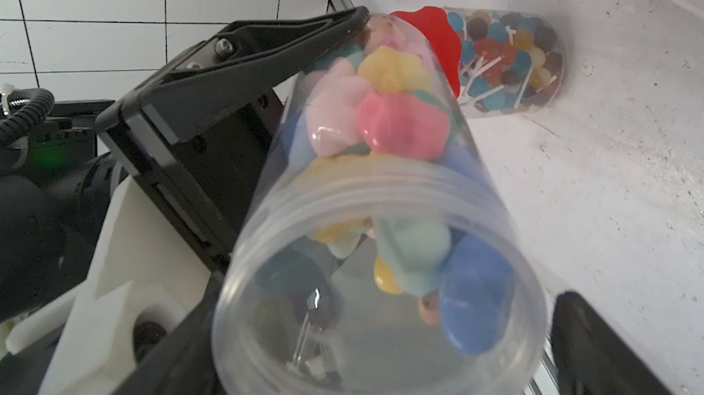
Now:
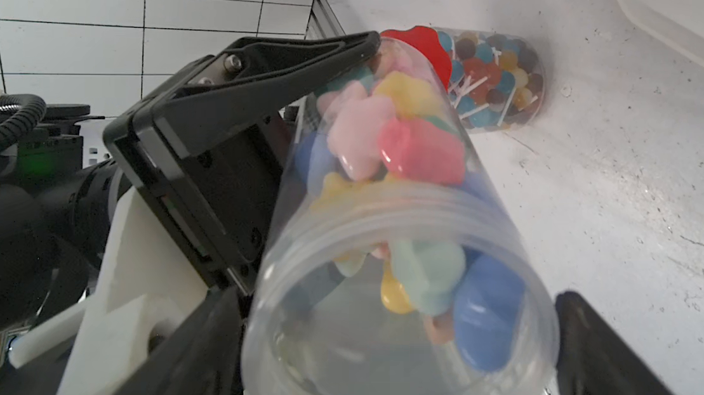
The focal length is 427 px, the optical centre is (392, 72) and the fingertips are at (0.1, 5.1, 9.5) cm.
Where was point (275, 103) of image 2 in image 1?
[263, 85]
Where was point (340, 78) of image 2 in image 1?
[328, 56]
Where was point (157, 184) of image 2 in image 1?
[151, 171]
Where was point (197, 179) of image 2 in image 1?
[189, 165]
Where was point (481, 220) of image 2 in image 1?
[466, 198]
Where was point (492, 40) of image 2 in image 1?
[506, 18]
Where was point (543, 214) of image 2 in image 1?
[565, 199]
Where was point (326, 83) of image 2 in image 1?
[314, 61]
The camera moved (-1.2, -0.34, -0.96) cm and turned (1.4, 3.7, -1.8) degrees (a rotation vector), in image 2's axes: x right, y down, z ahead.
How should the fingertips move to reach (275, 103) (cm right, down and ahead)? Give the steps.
Same point in image 1: (263, 85)
Lens distortion: small
Corrected for the turn = (263, 85) rotated by (-1.4, -3.7, 1.8) degrees = (232, 91)
Parallax in x = 232 − 275 = -43 px
Pixels from centre = 232 − 392 = -160 px
Depth = (focal length × move right − pixels from centre × move ahead) ÷ parallax = (427 × (-1.2) − (-160) × (-0.96)) ÷ (-43) = (-512.4 − 153.6) ÷ (-43) = -666 ÷ (-43) = 15.5 cm
Right of the camera = (x − centre x) × depth ÷ focal length = (275 − 392) × 15.5 ÷ 427 = -4.2 cm
Down from the camera = (y − centre y) × depth ÷ focal length = (103 − 72) × 15.5 ÷ 427 = 1.1 cm
Offset = (right, down, depth) − fingertips = (-4.2, 1.1, 15.5) − (0.1, 5.1, 9.5) = (-4.3, -4.0, 6.0) cm
If I closed now, would that point be between the fingertips? no
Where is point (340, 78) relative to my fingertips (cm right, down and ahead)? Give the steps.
Same point in image 1: (328, 56)
Lens distortion: small
Corrected for the turn = (328, 56) rotated by (-1.4, -3.7, 1.8) degrees = (300, 64)
Parallax in x = 300 − 340 = -40 px
Pixels from centre = 300 − 392 = -92 px
Depth = (focal length × move right − pixels from centre × move ahead) ÷ parallax = (427 × (-1.2) − (-92) × (-0.96)) ÷ (-40) = (-512.4 − 88.32) ÷ (-40) = -600.72 ÷ (-40) = 15.0 cm
Right of the camera = (x − centre x) × depth ÷ focal length = (340 − 392) × 15.0 ÷ 427 = -1.8 cm
Down from the camera = (y − centre y) × depth ÷ focal length = (78 − 72) × 15.0 ÷ 427 = 0.2 cm
Offset = (right, down, depth) − fingertips = (-1.8, 0.2, 15.0) − (0.1, 5.1, 9.5) = (-1.9, -4.9, 5.5) cm
If I closed now, would that point be between the fingertips? no
